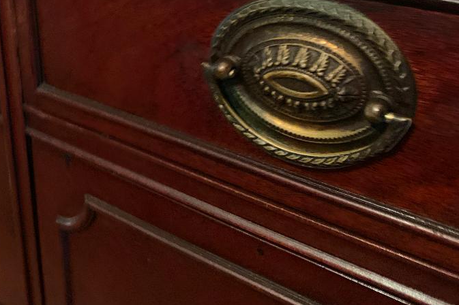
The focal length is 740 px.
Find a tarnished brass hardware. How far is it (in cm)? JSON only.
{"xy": [310, 82], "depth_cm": 25.2}
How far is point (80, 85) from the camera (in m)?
0.320
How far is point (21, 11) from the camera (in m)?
0.321
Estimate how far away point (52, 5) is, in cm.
31.2
